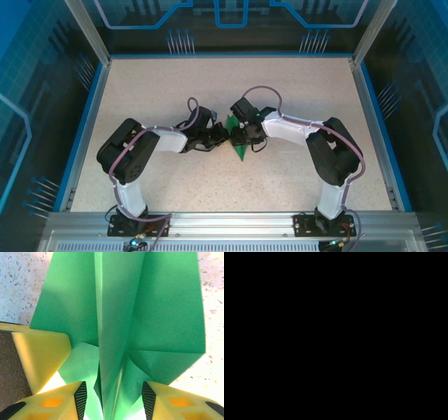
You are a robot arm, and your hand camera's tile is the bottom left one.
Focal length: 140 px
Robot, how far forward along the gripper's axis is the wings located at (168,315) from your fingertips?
2.0 cm
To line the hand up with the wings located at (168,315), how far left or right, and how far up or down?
right by 3.6 cm; up by 4.5 cm
